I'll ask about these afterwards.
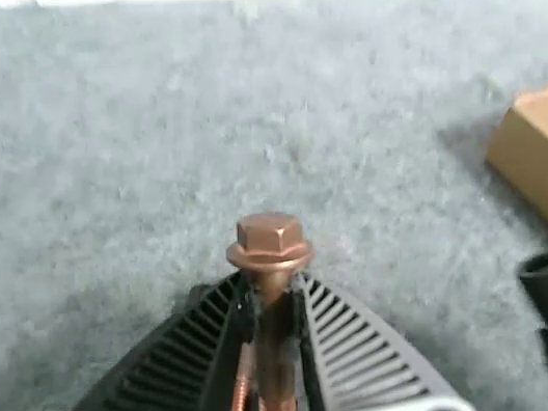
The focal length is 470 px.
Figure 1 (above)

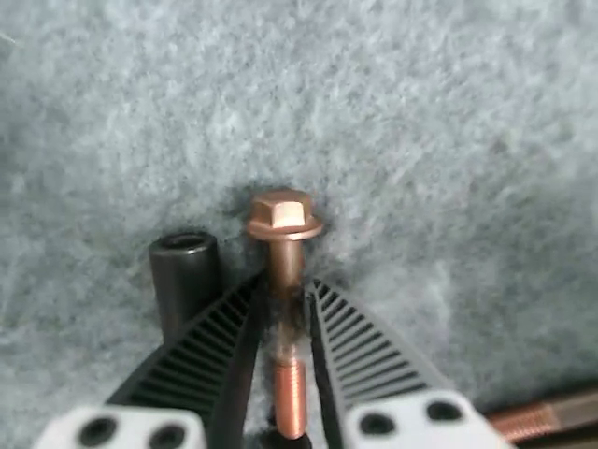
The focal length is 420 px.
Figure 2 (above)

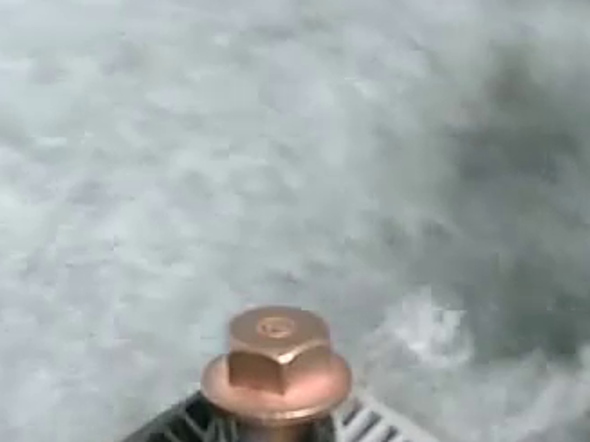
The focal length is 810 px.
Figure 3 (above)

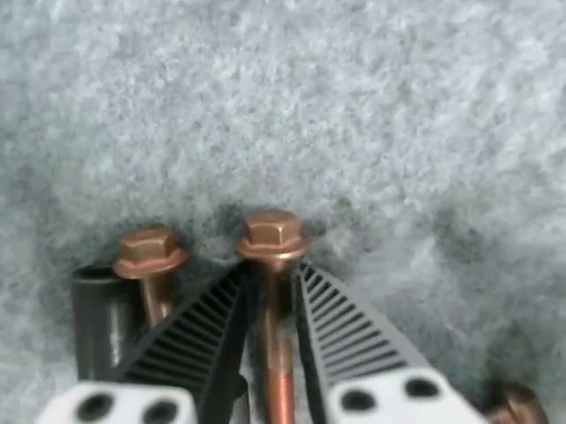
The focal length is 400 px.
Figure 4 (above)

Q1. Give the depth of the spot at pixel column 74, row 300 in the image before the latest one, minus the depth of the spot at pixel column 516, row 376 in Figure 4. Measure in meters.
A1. 0.095 metres

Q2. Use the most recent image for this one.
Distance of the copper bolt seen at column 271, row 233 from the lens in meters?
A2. Roughly 0.099 metres

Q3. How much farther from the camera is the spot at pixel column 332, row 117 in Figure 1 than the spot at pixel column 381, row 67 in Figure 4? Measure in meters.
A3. 0.193 metres

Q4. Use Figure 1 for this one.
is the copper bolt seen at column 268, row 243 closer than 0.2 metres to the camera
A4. Yes

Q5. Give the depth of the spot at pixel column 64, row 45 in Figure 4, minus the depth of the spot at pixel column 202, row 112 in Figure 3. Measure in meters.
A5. -0.109 metres

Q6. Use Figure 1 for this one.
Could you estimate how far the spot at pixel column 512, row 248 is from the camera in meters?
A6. Roughly 0.236 metres

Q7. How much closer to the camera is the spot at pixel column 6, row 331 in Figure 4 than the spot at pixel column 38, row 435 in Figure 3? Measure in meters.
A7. 0.085 metres

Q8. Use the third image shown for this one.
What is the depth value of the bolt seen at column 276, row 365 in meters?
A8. Roughly 0.111 metres

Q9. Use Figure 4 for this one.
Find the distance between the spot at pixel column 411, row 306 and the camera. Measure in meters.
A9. Roughly 0.116 metres

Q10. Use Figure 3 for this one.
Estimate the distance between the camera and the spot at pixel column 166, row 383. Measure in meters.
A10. Roughly 0.200 metres

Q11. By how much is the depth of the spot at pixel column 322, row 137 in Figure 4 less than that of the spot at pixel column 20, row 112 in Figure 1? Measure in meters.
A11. 0.168 metres

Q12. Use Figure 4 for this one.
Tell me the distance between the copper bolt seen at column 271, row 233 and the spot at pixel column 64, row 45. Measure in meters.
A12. Roughly 0.074 metres

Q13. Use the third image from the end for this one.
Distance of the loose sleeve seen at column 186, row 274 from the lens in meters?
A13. Roughly 0.104 metres

